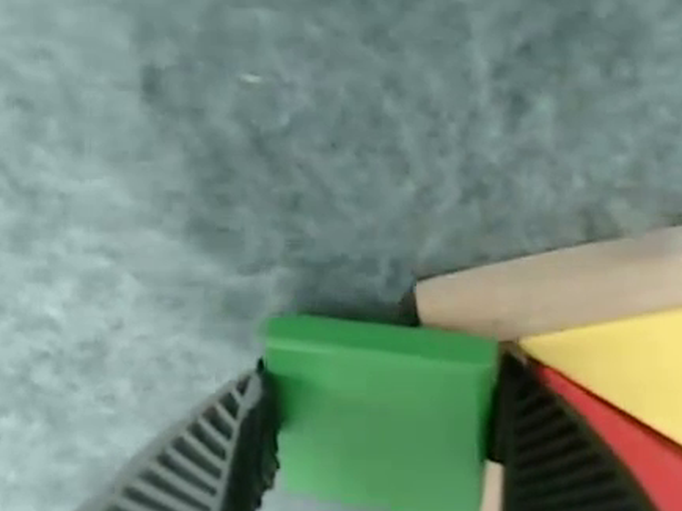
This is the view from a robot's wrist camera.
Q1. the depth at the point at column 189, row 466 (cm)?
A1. 9.8 centimeters

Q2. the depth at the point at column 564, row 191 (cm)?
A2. 12.7 centimeters

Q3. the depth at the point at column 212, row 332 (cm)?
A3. 14.1 centimeters

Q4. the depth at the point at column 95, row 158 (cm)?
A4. 12.4 centimeters

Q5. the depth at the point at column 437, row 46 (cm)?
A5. 11.5 centimeters

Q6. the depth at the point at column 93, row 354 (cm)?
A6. 14.4 centimeters

